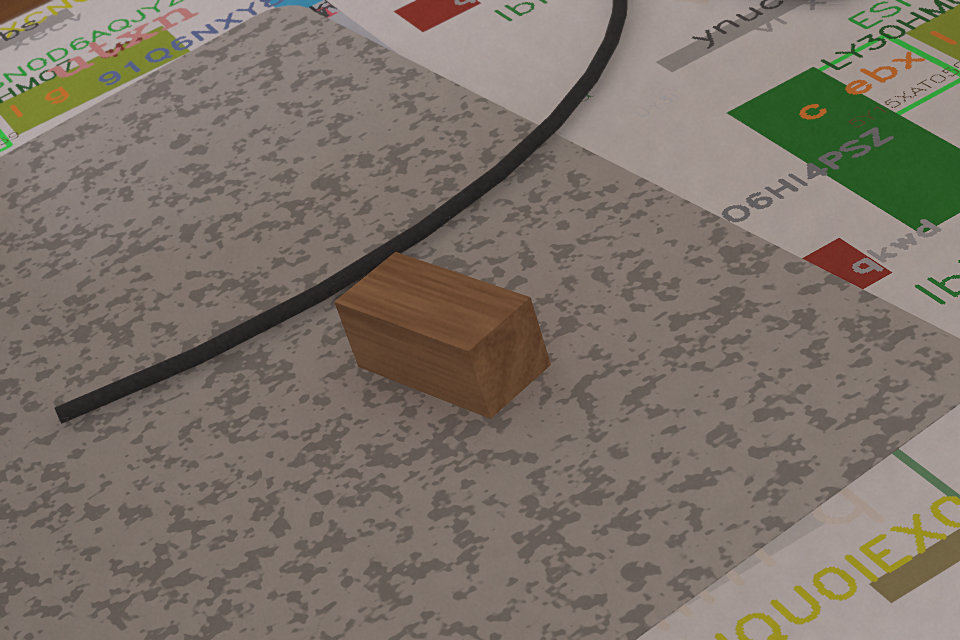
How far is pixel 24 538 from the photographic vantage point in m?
0.586

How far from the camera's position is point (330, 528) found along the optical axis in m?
0.556

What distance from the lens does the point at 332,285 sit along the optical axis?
0.639 meters

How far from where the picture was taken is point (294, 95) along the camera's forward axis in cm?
74.9

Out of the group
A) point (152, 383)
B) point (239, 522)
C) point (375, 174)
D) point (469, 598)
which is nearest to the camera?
point (469, 598)

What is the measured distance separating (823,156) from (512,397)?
127 mm

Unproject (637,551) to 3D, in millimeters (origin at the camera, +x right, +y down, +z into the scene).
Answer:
(38, 55, 519)

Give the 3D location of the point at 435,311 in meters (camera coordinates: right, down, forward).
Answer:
(-0.012, -0.002, 0.580)

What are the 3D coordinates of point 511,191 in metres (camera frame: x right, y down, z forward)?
(0.010, -0.039, 0.663)

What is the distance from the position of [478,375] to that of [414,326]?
24mm

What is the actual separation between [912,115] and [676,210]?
0.076 m

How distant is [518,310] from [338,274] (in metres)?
0.087

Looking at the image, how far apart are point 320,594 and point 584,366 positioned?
0.099 m

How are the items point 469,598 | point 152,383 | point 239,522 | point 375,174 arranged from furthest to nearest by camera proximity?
point 375,174, point 152,383, point 239,522, point 469,598

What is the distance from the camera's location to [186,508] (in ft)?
1.898

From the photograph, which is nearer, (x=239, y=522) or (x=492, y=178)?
(x=239, y=522)

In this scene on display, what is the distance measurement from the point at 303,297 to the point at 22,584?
122 millimetres

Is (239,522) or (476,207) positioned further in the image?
(476,207)

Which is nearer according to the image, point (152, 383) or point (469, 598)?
point (469, 598)

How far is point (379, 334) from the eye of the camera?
59.0 centimetres

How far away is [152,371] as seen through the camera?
62.6cm

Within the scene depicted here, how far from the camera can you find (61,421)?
2.044 feet

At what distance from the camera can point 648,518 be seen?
528mm
